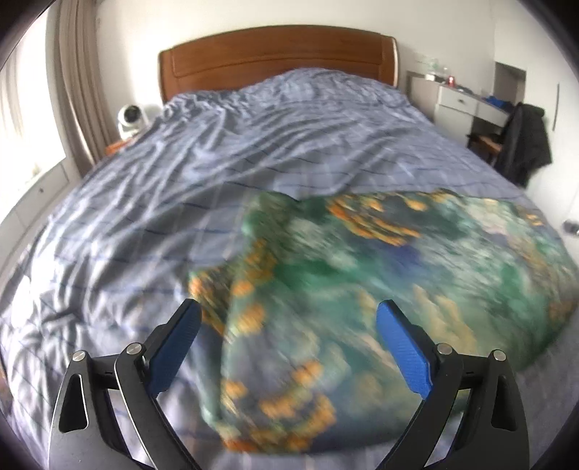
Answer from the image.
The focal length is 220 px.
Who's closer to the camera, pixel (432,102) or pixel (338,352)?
Pixel (338,352).
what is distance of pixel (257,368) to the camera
~130 mm.
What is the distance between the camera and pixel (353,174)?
~410 mm.
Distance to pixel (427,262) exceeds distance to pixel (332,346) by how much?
~45 mm.
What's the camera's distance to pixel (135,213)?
~340 mm.
